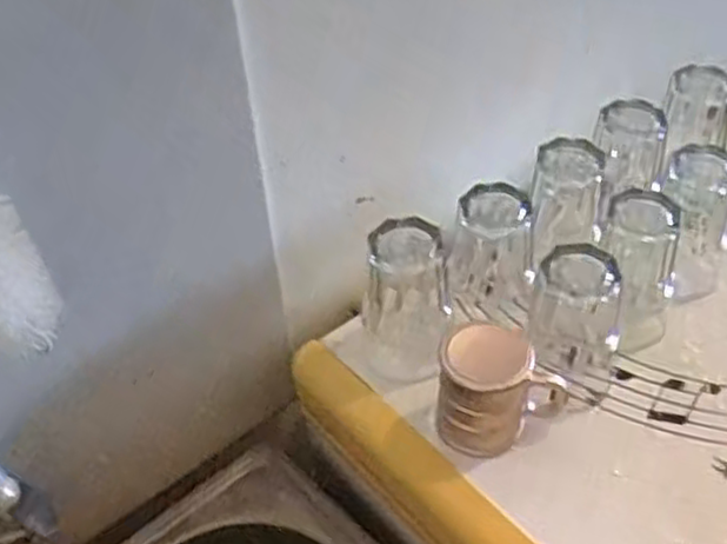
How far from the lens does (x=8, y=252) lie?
487 mm

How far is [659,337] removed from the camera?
0.756 metres

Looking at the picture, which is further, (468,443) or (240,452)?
(240,452)

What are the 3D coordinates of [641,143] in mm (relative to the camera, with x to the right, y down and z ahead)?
(266, -123, 806)

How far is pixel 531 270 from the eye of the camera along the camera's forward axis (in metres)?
0.767

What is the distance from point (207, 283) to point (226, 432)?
16.4cm

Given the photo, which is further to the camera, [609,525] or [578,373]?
[578,373]

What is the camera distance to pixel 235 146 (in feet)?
2.158

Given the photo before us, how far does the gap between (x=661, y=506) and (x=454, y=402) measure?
18.4 cm

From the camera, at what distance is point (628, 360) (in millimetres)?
743

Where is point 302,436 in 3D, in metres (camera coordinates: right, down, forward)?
(-0.060, 0.164, 0.847)

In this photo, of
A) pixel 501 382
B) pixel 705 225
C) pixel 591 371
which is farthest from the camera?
pixel 705 225

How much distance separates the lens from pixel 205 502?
77.3cm

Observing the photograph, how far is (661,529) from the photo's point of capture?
64.6cm

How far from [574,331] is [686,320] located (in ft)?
0.363

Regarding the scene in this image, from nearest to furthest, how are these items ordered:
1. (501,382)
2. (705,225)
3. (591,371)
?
(501,382), (591,371), (705,225)

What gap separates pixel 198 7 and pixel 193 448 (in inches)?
16.05

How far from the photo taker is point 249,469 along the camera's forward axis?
0.788m

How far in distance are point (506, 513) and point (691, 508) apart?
0.149 meters

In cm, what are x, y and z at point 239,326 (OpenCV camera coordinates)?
(-11.1, 4.9, 76.8)

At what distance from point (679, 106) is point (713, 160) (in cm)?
13.6

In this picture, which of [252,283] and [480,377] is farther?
[252,283]

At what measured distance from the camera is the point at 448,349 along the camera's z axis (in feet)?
2.166
